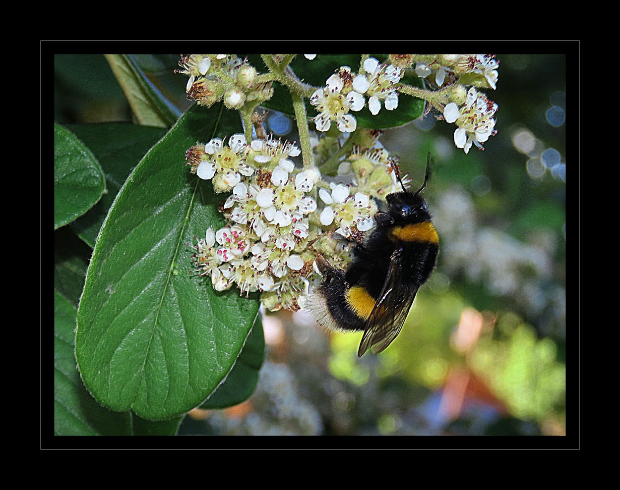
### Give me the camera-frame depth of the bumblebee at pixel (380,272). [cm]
About 11.7cm

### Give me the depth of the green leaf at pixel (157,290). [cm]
About 11.1cm

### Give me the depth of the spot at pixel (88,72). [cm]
About 16.8cm

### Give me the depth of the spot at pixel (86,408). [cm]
About 12.7cm

